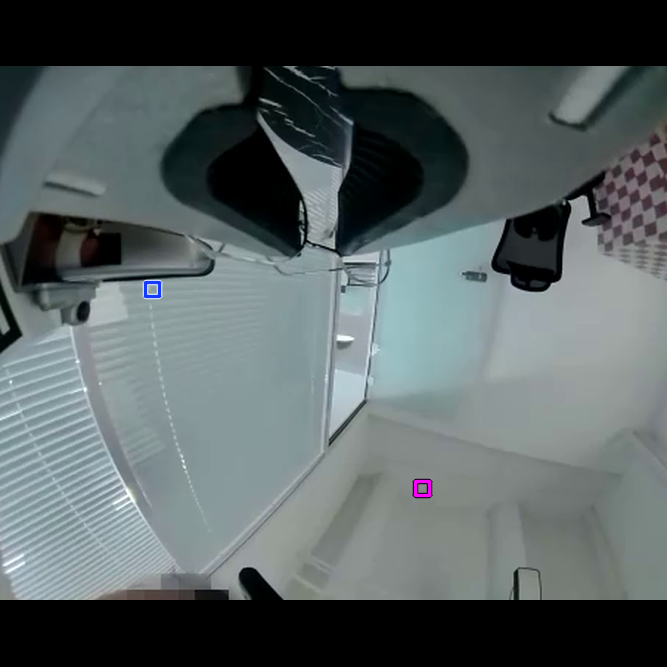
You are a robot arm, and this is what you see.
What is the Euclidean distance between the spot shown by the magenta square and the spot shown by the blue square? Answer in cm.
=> ~269 centimetres
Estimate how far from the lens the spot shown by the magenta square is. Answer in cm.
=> ~195 centimetres
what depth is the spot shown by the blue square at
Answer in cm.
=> ~41 centimetres
